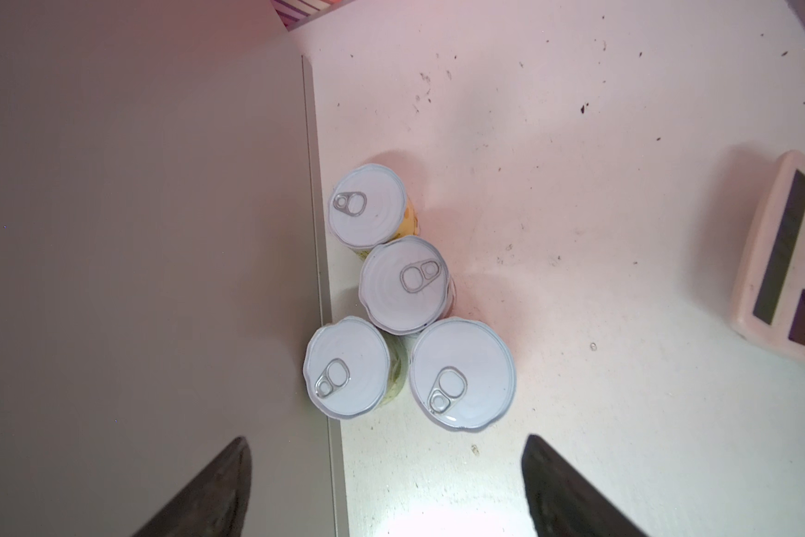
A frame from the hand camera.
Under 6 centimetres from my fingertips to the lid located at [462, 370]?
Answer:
No
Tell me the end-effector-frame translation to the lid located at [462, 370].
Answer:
6.0 centimetres to the right; 6.8 centimetres down; 10.6 centimetres forward
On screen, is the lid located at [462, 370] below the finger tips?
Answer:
No
